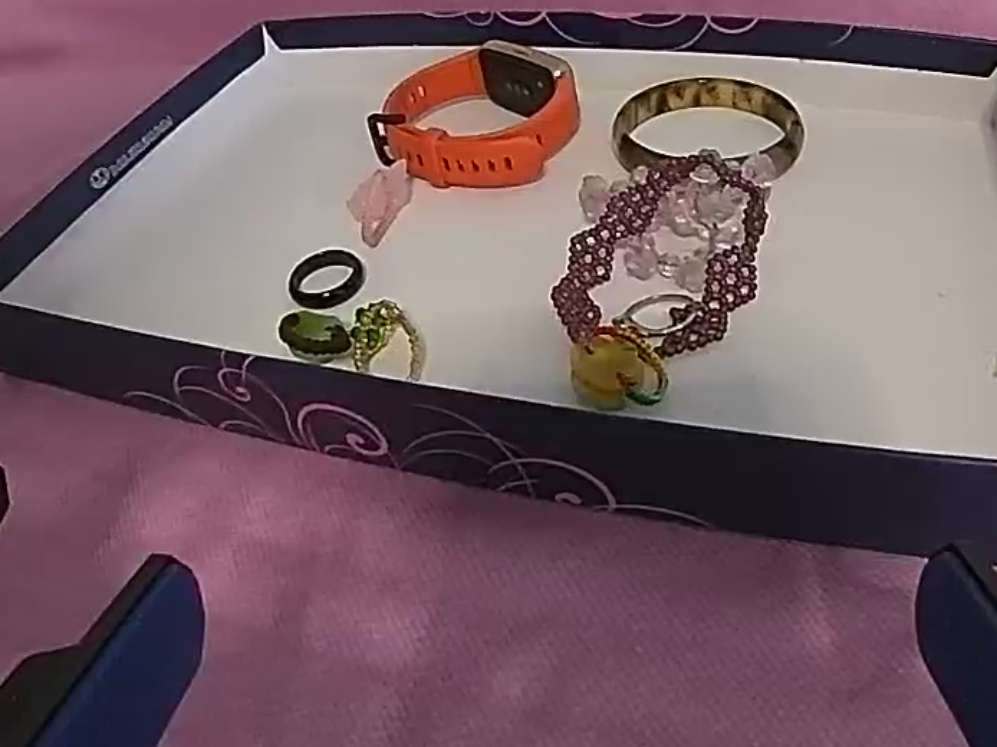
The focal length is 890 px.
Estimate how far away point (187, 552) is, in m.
0.180
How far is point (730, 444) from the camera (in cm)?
15.4
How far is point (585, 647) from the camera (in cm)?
15.4
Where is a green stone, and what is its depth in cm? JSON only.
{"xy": [315, 336], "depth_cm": 21.8}
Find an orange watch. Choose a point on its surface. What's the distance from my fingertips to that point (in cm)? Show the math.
Where the fingertips would meet: pixel (563, 560), depth ≈ 12.9 cm
Orange watch: pixel (530, 84), depth ≈ 29.6 cm
Ahead = object depth − fingertip depth = 29.6 − 12.9 = 16.7 cm
Right of the fingertips ≈ -1.0 cm
Down from the fingertips ≈ -11.6 cm
Straight-line distance = √(ahead² + right² + down²) = √(16.7² + (-1.0)² + (-11.6)²) = 20.4 cm
